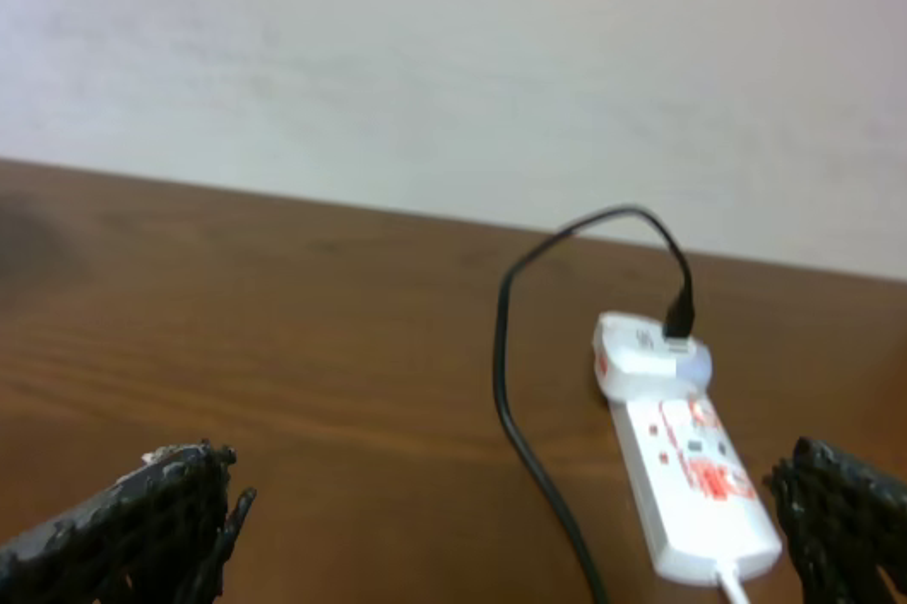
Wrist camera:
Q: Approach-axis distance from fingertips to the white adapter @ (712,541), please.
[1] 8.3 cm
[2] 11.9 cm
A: 2
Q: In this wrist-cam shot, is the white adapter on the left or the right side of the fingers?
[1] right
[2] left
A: 1
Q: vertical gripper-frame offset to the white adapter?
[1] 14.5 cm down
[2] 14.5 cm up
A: 1
